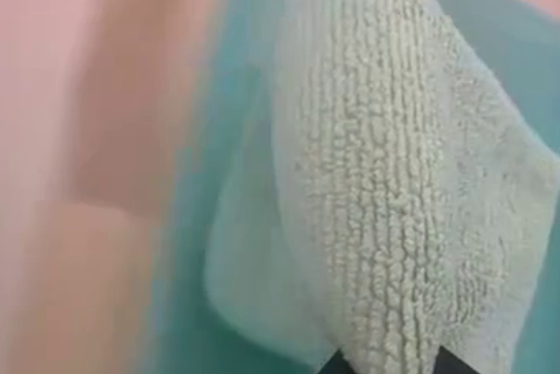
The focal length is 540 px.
Find the offset of the sage towel at [398, 210] from the fingertip point, expressed in the gripper frame. Answer in centimetres. No need to be exact.
0 centimetres right, then 3 centimetres up, then 1 centimetre back

